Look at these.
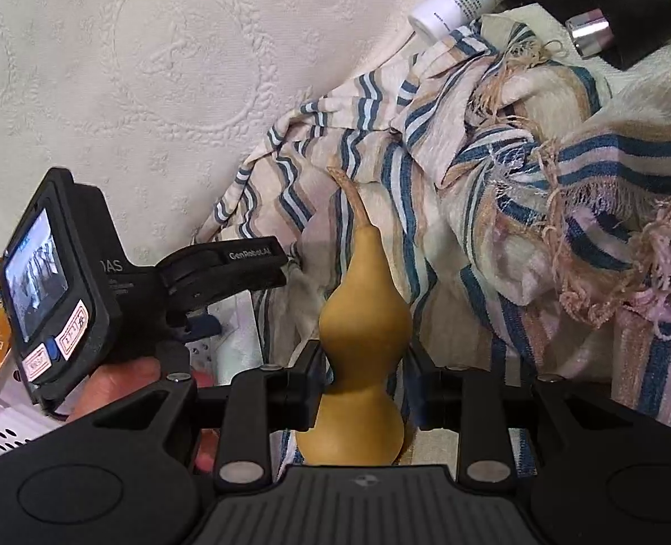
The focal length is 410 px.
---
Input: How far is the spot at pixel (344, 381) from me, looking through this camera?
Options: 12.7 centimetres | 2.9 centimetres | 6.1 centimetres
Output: 12.7 centimetres
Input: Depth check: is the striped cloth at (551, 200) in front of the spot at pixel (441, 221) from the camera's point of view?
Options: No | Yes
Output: Yes
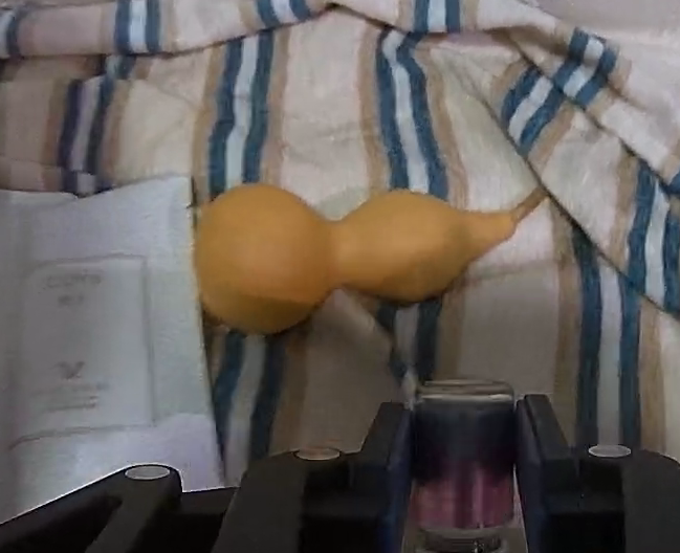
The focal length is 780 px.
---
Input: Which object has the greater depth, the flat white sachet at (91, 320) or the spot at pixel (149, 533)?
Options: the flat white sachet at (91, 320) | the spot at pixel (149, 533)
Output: the flat white sachet at (91, 320)
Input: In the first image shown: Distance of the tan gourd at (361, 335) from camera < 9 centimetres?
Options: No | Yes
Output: No
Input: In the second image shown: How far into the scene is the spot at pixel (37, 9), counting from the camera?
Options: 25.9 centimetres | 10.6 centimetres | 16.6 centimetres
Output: 25.9 centimetres
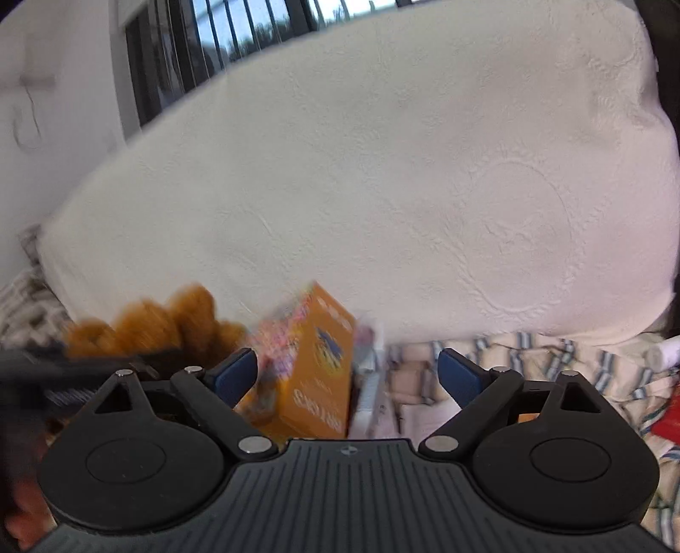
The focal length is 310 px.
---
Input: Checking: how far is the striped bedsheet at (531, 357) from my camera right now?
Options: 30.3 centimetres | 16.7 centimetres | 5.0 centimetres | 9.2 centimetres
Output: 30.3 centimetres
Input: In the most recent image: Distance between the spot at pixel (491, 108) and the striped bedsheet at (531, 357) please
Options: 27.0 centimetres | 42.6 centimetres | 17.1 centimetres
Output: 27.0 centimetres
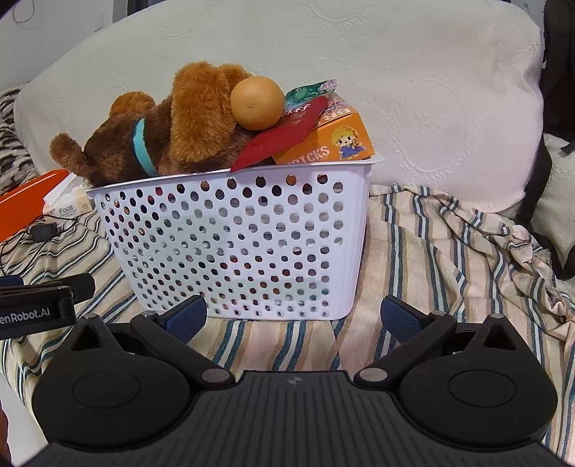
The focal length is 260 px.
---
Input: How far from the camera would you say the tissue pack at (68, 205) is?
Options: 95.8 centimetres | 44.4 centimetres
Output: 44.4 centimetres
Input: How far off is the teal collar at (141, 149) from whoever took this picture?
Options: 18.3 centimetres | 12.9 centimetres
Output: 18.3 centimetres
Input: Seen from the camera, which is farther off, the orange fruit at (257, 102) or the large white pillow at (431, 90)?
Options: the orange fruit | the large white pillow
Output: the large white pillow
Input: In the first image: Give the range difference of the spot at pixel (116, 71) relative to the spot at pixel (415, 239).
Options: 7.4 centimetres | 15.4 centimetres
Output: 15.4 centimetres
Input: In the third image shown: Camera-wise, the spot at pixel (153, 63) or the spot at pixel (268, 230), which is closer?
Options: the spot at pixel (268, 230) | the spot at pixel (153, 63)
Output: the spot at pixel (268, 230)
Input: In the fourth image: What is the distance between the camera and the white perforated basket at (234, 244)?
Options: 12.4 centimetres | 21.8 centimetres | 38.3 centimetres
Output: 21.8 centimetres
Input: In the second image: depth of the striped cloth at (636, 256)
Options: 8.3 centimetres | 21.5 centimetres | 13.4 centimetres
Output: 21.5 centimetres
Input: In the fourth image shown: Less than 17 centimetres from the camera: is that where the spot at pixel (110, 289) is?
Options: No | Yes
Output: No
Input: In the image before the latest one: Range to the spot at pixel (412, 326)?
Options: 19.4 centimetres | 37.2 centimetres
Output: 37.2 centimetres
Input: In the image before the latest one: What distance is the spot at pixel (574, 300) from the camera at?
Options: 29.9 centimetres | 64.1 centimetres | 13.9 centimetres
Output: 29.9 centimetres
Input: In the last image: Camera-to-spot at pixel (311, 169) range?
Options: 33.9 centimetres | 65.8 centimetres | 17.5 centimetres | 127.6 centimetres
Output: 17.5 centimetres
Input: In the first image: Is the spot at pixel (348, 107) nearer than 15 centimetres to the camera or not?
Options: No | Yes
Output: No
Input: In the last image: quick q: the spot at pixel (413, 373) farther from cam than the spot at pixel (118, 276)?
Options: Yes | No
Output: No
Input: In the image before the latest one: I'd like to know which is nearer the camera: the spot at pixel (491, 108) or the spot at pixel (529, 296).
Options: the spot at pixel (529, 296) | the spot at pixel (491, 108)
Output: the spot at pixel (491, 108)
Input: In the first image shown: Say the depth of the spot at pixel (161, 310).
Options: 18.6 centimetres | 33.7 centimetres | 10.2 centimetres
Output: 18.6 centimetres
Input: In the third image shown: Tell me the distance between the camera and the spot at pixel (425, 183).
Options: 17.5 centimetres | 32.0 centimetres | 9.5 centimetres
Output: 32.0 centimetres
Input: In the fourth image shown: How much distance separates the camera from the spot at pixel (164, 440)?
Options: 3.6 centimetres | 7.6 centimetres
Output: 3.6 centimetres
